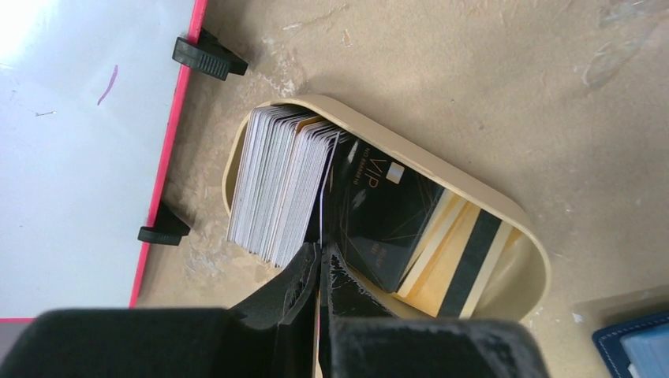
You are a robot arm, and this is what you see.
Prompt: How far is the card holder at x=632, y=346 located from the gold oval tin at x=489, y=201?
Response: Straight line: 13.0 centimetres.

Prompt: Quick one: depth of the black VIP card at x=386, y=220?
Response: It's 20.1 centimetres away.

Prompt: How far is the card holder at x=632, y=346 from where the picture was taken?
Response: Its depth is about 19.5 centimetres.

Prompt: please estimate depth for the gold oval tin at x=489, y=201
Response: Maybe 17.1 centimetres.

